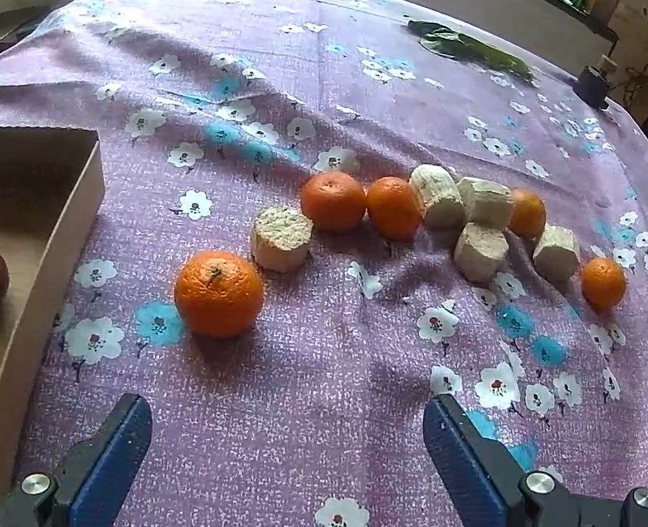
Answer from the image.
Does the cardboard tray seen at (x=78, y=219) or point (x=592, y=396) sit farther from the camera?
Point (x=592, y=396)
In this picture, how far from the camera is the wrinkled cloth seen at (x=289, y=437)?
14.8 centimetres
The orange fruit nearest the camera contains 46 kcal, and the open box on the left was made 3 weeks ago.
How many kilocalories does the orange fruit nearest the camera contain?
The orange fruit nearest the camera contains 46 kcal.
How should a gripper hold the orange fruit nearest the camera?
Gently, without squeezing hard
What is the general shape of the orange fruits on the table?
Round, roughly spherical
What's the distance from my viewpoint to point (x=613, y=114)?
56.2 centimetres
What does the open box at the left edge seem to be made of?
Cardboard
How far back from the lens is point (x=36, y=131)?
15.9 centimetres
